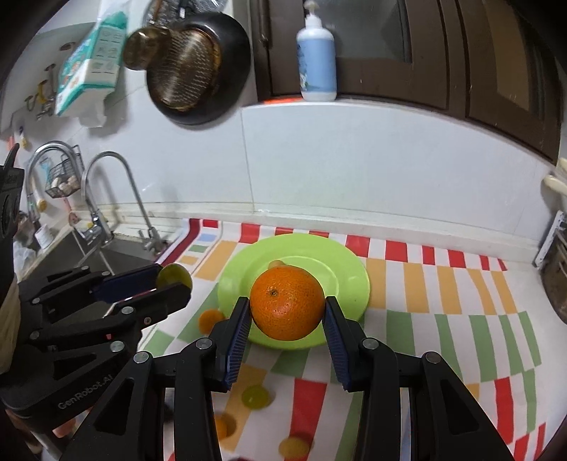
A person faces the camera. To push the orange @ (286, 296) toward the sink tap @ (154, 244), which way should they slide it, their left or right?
right

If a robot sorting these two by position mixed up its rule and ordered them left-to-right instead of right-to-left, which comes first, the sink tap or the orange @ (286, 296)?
the sink tap

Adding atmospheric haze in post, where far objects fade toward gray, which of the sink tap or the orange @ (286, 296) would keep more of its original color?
the orange

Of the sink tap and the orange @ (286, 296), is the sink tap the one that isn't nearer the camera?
yes

